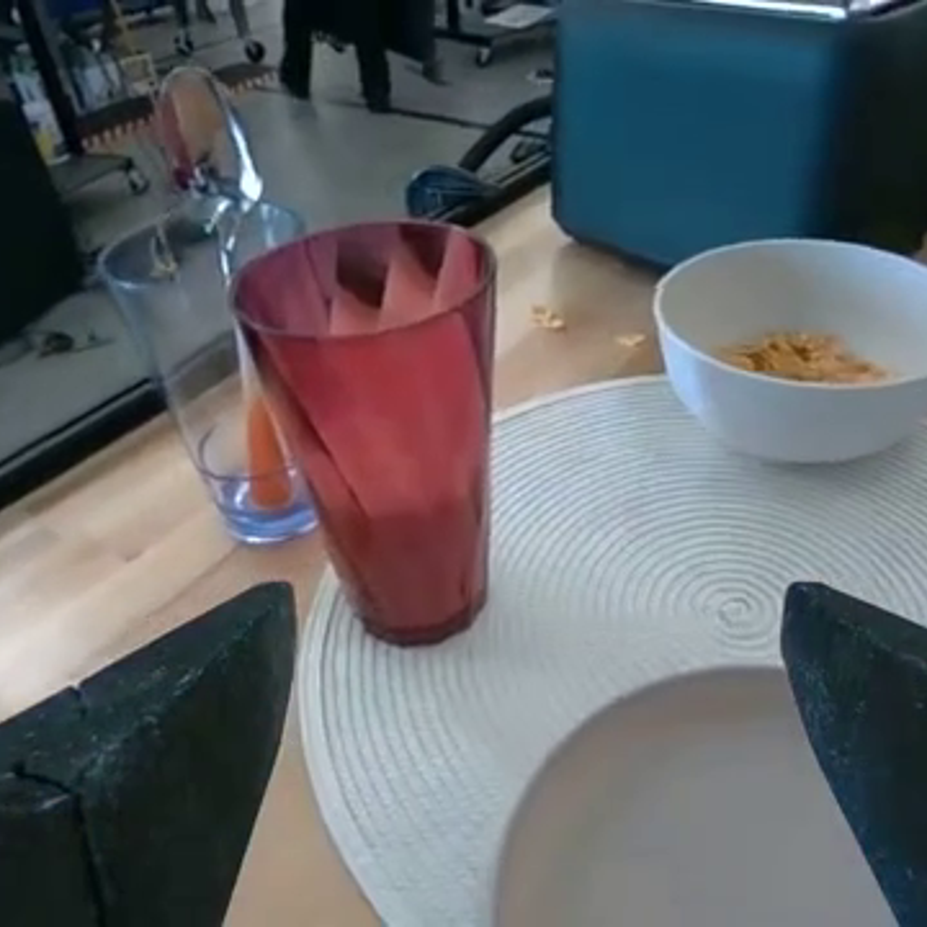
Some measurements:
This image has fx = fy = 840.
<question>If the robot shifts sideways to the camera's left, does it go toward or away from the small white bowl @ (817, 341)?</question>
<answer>Away from</answer>
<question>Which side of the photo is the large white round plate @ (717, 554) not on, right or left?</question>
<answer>Left</answer>
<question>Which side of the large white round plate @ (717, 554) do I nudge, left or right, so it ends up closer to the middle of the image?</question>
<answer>Right</answer>
